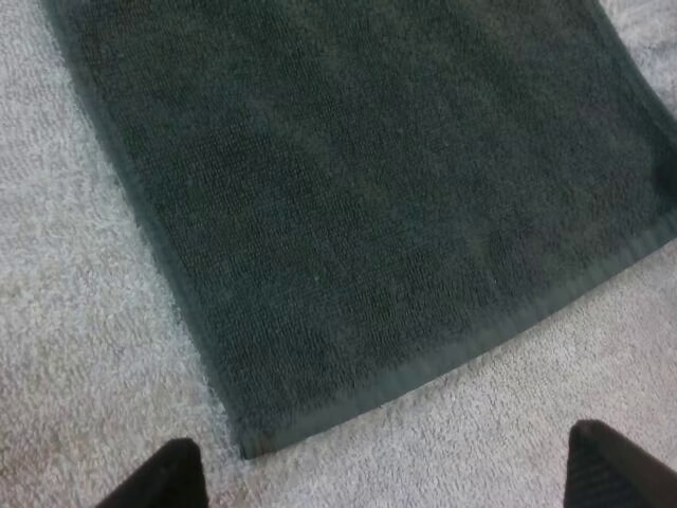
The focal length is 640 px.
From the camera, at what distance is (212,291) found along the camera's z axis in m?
0.230

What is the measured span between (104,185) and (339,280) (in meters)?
0.092

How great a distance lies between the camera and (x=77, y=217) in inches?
8.87

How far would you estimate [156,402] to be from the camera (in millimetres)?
219

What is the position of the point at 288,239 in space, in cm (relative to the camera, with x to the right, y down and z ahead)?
(-2.5, -1.0, 24.6)

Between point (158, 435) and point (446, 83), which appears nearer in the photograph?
point (158, 435)

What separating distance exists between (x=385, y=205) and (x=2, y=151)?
0.466 feet

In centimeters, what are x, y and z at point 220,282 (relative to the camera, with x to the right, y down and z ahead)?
(-4.8, 0.6, 23.2)

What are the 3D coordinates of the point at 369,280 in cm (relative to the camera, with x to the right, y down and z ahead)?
(0.7, 0.6, 25.5)

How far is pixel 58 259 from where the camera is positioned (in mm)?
220

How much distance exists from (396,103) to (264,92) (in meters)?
0.059

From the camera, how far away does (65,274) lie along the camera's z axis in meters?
0.219

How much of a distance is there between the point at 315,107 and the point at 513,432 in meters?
0.157

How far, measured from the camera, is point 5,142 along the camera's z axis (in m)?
0.224

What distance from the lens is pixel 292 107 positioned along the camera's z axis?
0.263 metres

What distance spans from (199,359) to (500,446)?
126 mm

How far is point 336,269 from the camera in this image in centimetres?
25.1

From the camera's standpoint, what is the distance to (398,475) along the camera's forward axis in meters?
0.241

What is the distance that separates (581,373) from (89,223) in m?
0.213
